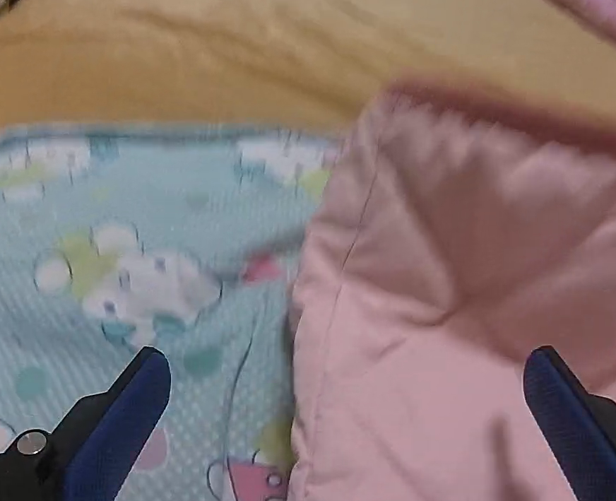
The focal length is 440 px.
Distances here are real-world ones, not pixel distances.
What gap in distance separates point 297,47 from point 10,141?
1.139 ft

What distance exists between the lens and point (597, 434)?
0.217 feet

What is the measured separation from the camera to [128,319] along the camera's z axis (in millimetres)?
232

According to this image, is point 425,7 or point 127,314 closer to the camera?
point 127,314

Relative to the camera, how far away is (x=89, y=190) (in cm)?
29.7

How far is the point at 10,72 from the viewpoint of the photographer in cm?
41.0

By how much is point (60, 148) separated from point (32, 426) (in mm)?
235

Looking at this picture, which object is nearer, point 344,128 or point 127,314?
point 127,314

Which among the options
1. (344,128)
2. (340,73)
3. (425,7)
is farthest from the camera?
(425,7)

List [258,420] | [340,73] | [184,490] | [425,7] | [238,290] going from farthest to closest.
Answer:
[425,7] → [340,73] → [238,290] → [258,420] → [184,490]

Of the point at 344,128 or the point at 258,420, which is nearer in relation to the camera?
the point at 258,420

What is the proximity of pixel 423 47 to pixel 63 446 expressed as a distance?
629 millimetres

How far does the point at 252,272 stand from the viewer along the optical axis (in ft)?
0.877

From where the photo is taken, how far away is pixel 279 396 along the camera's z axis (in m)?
0.222

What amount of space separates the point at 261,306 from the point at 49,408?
140 mm

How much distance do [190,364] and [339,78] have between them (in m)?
0.348

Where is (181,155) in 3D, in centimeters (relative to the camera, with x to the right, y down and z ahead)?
(-10.3, -7.5, 33.6)

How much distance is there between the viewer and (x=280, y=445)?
0.677ft

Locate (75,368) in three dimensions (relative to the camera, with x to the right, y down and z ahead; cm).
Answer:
(-13.0, 6.6, 21.1)

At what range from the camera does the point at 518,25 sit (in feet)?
2.574

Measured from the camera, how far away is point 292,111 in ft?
1.305

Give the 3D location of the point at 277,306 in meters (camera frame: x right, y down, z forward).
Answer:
(-0.018, 0.033, 0.256)

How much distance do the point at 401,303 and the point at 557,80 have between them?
60.7 cm
